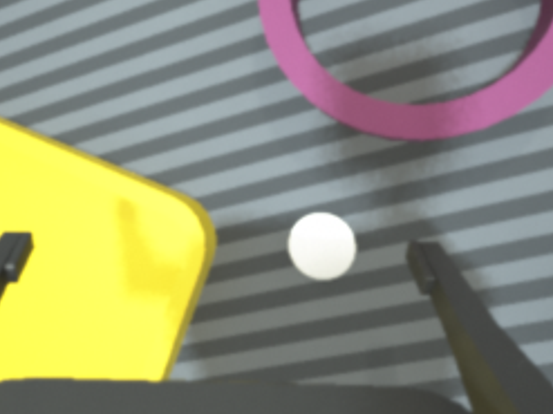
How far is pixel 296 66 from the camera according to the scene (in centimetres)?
16.8

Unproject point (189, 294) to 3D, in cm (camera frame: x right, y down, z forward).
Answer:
(-3.0, 2.9, 19.0)

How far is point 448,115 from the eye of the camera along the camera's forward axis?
6.40 inches

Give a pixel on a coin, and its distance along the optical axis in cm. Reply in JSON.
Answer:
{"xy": [321, 247], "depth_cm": 19.4}

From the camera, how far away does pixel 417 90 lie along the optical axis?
18.6 cm

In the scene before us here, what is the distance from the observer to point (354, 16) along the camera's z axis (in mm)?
187

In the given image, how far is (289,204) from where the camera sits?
7.74 inches

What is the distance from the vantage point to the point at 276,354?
0.662 feet

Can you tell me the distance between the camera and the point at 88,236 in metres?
0.207

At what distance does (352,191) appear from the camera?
193 millimetres

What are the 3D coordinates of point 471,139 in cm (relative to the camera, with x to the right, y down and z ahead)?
(6.2, -2.2, 18.5)
